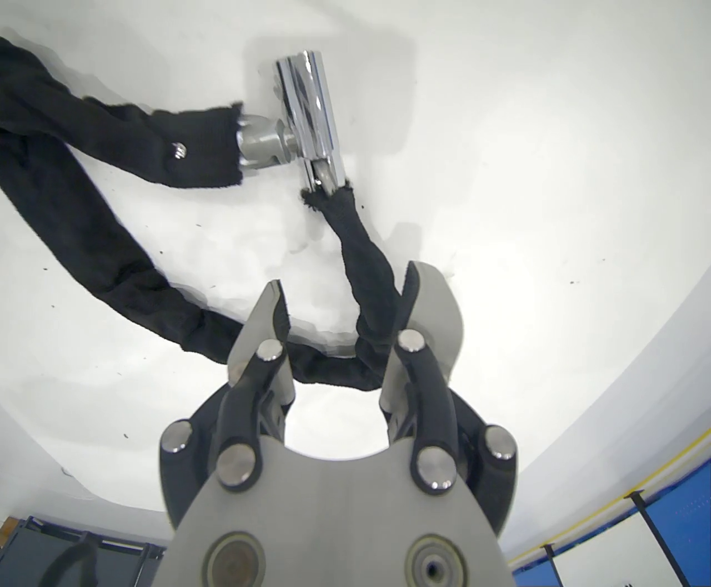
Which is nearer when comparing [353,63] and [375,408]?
[353,63]

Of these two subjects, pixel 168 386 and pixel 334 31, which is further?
pixel 168 386

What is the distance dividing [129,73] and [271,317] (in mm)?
118

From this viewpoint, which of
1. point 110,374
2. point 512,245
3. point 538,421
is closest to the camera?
point 512,245

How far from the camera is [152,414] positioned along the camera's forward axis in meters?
0.244

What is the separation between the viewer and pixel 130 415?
9.72 inches

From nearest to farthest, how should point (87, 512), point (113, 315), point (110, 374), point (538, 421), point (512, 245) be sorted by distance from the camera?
point (512, 245)
point (113, 315)
point (110, 374)
point (538, 421)
point (87, 512)

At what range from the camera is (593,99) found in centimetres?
10.3

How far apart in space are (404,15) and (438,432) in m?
0.140

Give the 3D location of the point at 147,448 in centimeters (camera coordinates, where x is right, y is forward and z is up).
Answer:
(-20.8, 28.4, -17.8)

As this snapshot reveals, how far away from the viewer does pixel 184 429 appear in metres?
0.071

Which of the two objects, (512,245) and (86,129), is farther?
(512,245)

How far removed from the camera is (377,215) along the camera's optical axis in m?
0.136

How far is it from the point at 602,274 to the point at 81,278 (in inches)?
11.76

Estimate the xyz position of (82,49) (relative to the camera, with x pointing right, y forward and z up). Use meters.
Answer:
(-0.105, 0.098, 0.098)

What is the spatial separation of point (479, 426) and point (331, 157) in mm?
107

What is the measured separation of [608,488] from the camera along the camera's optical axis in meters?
1.808

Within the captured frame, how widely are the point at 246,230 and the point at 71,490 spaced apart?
361.6cm

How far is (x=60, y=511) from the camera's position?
8.237ft

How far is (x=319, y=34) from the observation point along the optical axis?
0.317ft

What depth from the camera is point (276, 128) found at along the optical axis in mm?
107

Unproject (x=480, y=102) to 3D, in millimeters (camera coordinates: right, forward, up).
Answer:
(61, 107, 79)

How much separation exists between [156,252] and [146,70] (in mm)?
88
